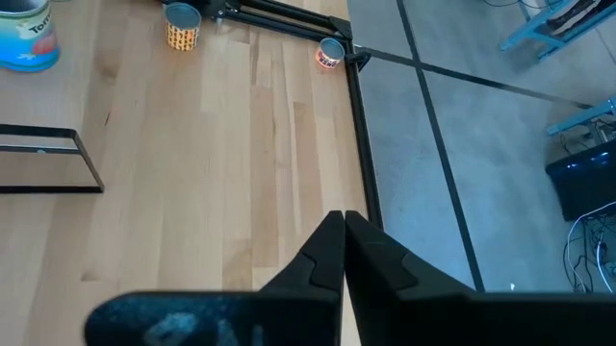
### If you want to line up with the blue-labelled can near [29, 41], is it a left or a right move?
Left

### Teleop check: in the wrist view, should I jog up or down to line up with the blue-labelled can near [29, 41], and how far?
Up 6.7 cm

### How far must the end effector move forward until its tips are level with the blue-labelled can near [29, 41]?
24.5 cm

